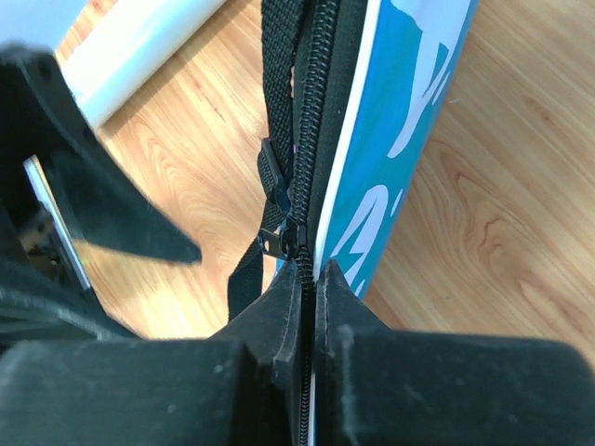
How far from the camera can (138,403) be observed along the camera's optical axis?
3.1cm

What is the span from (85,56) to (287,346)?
17.12 inches

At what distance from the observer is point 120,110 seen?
462 millimetres

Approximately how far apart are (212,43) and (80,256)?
291mm

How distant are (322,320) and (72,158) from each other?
15.7cm

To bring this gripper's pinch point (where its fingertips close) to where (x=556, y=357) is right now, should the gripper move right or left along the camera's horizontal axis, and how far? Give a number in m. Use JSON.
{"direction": "right", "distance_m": 0.023}

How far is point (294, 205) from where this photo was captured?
4.52 inches

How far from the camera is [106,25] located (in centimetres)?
39.1

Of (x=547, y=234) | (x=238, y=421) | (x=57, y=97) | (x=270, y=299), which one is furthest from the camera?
(x=547, y=234)

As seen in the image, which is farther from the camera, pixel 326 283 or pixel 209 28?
pixel 209 28

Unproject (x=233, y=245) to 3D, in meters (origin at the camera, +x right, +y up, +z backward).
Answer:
(-0.060, -0.021, -0.378)

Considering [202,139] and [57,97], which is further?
[202,139]

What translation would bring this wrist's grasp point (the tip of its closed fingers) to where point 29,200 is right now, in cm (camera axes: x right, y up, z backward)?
(-13.6, 2.9, -5.8)

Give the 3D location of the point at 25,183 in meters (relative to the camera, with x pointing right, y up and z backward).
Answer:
(-0.134, 0.019, -0.198)

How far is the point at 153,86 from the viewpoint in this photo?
44.0cm

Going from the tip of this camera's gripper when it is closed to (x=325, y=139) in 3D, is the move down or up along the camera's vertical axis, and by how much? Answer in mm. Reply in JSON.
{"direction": "up", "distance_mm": 40}

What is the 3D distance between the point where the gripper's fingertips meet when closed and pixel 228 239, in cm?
24.1

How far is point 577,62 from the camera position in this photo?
0.259 meters

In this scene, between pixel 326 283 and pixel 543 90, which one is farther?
pixel 543 90

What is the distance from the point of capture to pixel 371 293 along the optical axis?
0.315 metres

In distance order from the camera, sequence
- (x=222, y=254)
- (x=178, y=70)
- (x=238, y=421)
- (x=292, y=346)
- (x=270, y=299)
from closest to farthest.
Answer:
(x=238, y=421) → (x=292, y=346) → (x=270, y=299) → (x=222, y=254) → (x=178, y=70)

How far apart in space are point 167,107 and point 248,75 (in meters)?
0.104

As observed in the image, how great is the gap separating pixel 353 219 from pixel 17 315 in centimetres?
13.3

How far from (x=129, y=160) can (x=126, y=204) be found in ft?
0.923

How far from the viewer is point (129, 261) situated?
441mm

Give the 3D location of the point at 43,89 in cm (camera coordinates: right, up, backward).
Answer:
(-11.1, 5.8, -17.5)

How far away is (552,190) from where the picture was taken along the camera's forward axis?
26.2cm
